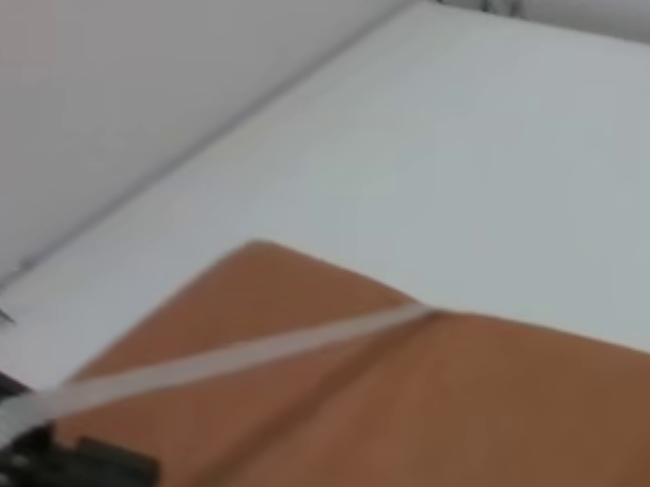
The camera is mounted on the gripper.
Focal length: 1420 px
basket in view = no
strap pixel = [224, 356]
